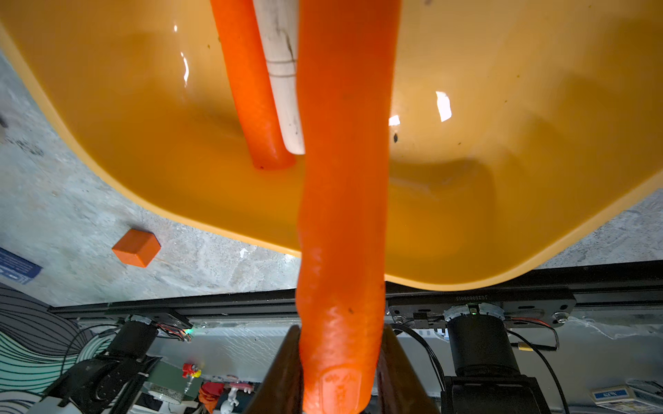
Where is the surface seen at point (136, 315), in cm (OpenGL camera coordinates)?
(-40.0, -20.6, -46.1)

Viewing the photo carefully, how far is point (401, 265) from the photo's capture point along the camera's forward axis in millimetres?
148

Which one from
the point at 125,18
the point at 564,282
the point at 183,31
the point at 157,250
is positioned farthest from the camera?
the point at 157,250

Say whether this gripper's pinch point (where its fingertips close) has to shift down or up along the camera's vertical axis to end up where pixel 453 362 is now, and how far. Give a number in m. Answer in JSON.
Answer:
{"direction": "down", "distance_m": 0.109}

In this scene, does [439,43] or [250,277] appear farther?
[250,277]

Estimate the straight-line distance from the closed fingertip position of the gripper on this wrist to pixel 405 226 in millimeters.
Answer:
87

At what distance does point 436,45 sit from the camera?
0.122 m

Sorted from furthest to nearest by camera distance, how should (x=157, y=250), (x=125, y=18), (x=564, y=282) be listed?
(x=157, y=250) > (x=564, y=282) > (x=125, y=18)

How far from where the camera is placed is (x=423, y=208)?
16.4cm

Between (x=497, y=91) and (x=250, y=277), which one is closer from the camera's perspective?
(x=497, y=91)

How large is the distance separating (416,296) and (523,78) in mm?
241

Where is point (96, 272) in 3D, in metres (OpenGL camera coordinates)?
(-0.399, -0.104, -0.384)

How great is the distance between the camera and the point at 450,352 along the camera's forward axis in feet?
0.852

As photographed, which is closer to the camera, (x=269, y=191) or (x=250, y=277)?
(x=269, y=191)

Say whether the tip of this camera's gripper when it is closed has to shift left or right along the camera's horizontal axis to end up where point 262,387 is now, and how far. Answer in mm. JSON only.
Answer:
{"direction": "left", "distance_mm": 22}

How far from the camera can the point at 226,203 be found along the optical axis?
0.471 feet

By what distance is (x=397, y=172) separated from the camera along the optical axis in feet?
0.574

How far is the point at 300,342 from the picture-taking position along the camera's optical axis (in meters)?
0.073

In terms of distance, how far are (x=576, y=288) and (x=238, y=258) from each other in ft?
1.259

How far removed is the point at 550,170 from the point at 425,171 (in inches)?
2.68

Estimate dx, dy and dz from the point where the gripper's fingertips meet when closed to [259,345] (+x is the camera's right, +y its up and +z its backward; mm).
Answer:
(-172, -238, -415)

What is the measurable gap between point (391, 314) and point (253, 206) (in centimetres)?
24.2

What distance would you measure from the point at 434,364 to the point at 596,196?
0.822 feet

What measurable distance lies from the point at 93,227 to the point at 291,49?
0.358m

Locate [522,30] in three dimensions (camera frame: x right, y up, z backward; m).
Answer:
(0.092, 0.081, -0.115)

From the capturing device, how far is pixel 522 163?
13.7cm

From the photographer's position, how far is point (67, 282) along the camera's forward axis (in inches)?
16.91
